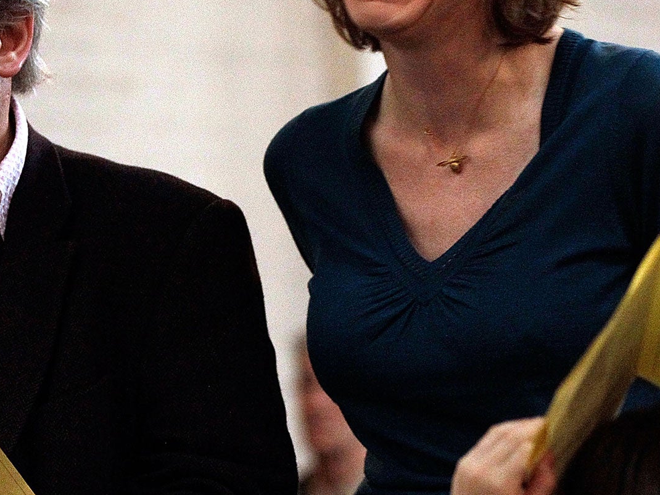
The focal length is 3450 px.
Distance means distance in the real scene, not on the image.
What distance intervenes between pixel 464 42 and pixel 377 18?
16 cm

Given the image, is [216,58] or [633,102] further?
[216,58]

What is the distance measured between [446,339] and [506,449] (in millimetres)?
852

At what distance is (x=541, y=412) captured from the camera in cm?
457

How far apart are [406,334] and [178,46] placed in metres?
9.03

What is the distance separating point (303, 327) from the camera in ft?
43.7

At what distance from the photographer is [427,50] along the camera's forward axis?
4898 millimetres

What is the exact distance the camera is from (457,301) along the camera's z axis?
4.57m

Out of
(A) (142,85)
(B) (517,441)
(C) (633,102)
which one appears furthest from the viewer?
(A) (142,85)

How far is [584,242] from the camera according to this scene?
4.54 metres

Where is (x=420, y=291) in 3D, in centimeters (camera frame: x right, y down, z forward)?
(12, 6, 467)

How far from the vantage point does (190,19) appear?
1362 cm

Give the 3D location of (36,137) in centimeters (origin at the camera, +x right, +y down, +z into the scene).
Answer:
(-48, -18, 567)

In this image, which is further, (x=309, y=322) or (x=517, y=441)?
(x=309, y=322)

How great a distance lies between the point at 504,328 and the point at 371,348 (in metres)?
0.28

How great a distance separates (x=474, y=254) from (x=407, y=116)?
20.8 inches

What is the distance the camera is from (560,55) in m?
4.92

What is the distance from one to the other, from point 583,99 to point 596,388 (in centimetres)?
115

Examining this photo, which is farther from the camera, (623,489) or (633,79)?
(633,79)

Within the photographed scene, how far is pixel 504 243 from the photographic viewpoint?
461cm

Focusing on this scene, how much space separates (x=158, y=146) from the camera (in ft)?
44.4

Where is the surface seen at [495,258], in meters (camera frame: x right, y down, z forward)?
(0.22, 0.01, 4.60)

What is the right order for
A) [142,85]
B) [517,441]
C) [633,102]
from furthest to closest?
[142,85] > [633,102] > [517,441]
